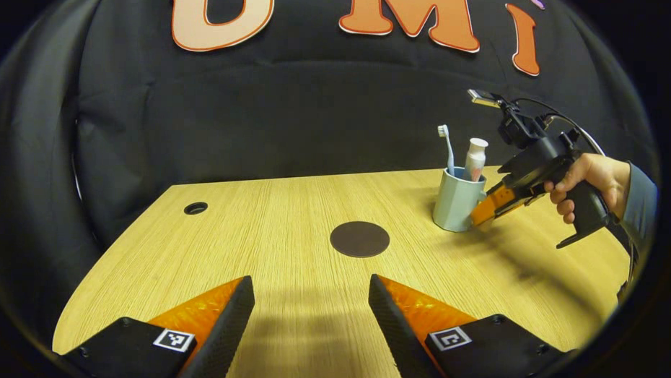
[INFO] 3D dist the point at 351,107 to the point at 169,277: 54.2 cm
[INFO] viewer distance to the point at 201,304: 9.4 cm
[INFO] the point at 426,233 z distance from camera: 35.2 cm
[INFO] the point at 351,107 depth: 53.1 cm
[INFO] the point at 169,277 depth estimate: 23.5 cm
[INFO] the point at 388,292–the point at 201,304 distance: 10.7 cm
